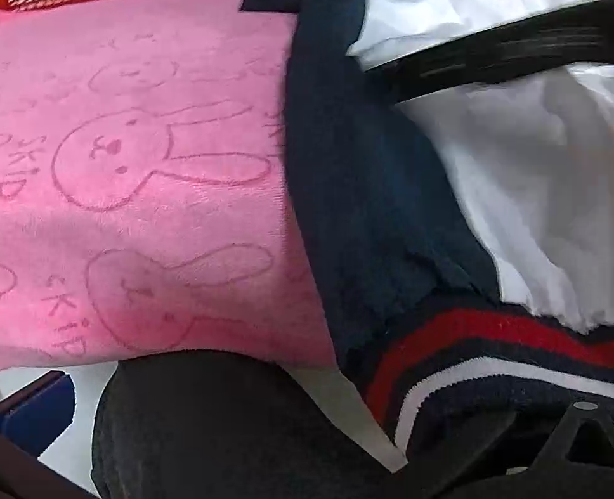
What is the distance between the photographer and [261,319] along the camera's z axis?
194mm

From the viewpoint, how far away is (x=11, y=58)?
13.49 inches

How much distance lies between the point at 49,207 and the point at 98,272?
0.115ft

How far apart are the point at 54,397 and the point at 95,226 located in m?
0.087

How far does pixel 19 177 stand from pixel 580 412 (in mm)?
221

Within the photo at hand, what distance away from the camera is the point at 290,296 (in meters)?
0.189

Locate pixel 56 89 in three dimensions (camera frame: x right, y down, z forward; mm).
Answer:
(-159, -106, 265)

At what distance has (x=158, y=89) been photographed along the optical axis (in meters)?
0.254

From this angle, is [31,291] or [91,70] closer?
[31,291]

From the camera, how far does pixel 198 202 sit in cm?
17.7

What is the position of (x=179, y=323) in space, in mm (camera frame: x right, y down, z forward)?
(-54, 31, 195)

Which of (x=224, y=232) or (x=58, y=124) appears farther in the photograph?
(x=58, y=124)

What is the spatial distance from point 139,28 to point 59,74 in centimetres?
12.2

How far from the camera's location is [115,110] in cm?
23.2

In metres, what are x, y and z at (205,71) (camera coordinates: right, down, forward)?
(-0.061, -0.111, 0.277)

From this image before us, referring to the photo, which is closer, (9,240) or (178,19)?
(9,240)

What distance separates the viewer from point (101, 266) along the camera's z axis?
0.184m

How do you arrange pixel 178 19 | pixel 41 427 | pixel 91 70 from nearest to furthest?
1. pixel 41 427
2. pixel 91 70
3. pixel 178 19

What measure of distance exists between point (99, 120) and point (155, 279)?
9.7 centimetres

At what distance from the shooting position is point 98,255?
0.182 meters

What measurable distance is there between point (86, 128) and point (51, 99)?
0.066 meters

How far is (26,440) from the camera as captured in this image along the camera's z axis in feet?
0.298

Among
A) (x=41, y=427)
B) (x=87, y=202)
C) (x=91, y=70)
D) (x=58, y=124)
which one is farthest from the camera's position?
(x=91, y=70)
